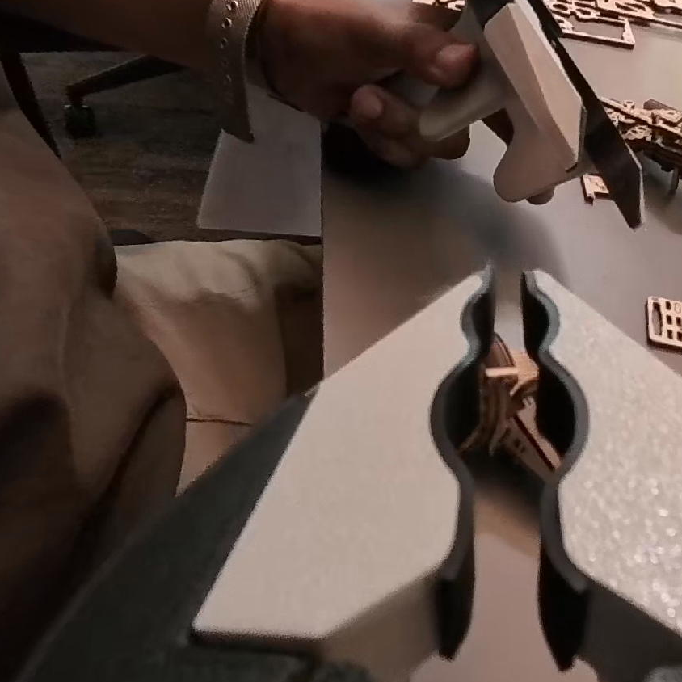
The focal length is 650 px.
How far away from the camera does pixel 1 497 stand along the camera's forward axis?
0.205m

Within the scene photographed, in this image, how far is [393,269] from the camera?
0.949ft

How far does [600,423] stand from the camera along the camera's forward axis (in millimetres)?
84

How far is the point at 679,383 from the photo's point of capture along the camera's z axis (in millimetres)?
88

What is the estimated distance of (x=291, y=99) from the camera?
1.108 ft

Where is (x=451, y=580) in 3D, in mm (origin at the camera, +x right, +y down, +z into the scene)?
(13, 26, 70)

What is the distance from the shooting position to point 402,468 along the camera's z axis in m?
0.084

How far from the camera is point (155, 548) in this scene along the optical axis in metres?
0.081

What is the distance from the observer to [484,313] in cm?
11.8

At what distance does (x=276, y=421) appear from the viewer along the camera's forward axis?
0.315 feet
